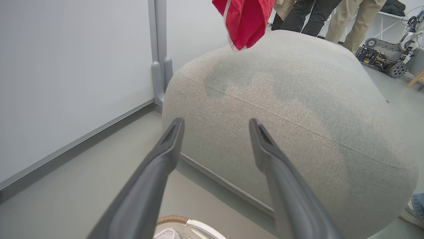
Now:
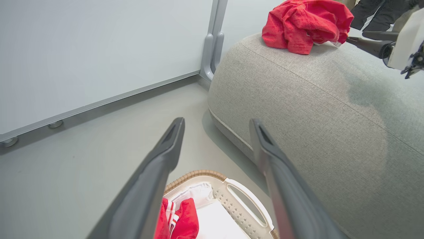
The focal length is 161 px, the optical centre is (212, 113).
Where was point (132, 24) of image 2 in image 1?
[60, 71]
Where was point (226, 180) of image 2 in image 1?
[187, 222]
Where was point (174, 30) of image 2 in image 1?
[113, 66]
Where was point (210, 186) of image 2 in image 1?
[173, 231]
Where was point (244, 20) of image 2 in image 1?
[190, 41]
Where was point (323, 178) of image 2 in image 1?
hidden
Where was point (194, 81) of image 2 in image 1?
[152, 109]
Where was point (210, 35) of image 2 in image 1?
[156, 62]
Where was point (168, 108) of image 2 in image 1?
[125, 146]
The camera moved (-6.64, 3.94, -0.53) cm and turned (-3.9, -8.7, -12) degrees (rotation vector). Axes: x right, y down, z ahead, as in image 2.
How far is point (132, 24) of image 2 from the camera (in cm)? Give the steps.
In image 1: (60, 71)
Lens distortion: too large to triangulate
Depth by eye: about 43.1 cm
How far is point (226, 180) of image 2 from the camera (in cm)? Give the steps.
In image 1: (187, 222)
Lens distortion: small
Corrected for the turn = (187, 222) rotated by (3.9, 8.7, 12) degrees = (192, 200)
Parallax in x = 192 - 226 = -34 px
Pixels from centre = 192 - 212 = -20 px
Depth = (focal length * move right - pixels from centre * move ahead) / parallax = (161 * (-6.64) - (-20) * (-0.53)) / (-34) = (-1069.04 - 10.6) / (-34) = -1079.64 / (-34) = 31.8 cm
